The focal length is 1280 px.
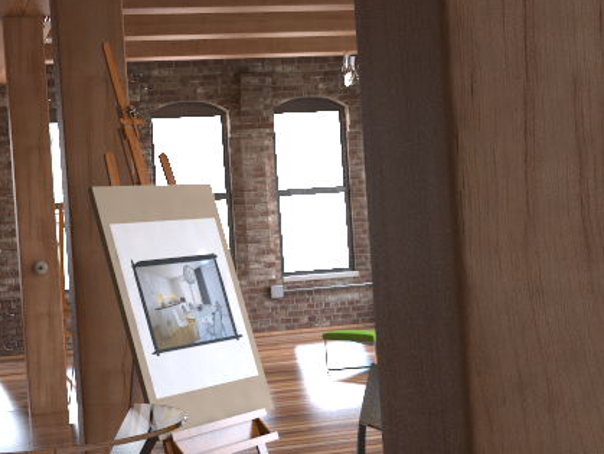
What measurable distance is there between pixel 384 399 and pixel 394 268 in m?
0.18

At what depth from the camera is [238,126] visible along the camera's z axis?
15.2 meters

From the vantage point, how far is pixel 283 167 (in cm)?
1558

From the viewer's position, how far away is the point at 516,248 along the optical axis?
1.35 m

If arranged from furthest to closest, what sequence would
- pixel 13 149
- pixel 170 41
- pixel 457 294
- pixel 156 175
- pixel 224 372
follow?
pixel 156 175 > pixel 170 41 > pixel 13 149 > pixel 224 372 > pixel 457 294

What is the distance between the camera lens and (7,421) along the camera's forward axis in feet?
11.1

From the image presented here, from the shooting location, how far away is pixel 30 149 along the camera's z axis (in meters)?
9.85

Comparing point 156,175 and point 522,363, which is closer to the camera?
point 522,363

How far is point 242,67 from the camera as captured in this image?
1522cm

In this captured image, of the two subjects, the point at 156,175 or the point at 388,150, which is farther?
the point at 156,175

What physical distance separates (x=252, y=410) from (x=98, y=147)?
141 centimetres

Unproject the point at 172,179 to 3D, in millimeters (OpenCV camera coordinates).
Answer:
(-516, -189, 5091)

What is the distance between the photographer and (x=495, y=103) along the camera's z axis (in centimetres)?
135

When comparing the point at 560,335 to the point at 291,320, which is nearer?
the point at 560,335

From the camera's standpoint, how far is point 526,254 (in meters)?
1.36

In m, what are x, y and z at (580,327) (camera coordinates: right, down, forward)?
(0.30, 0.11, 1.37)

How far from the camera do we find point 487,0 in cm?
135

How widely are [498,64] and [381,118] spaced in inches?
8.7

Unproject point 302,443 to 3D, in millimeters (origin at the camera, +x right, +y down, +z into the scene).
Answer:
(0, 1342, 7918)

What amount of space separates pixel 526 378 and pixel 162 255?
3.59 metres

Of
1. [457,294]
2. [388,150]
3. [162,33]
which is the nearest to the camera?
[457,294]

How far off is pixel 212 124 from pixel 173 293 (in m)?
10.6

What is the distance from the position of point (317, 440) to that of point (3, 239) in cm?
748
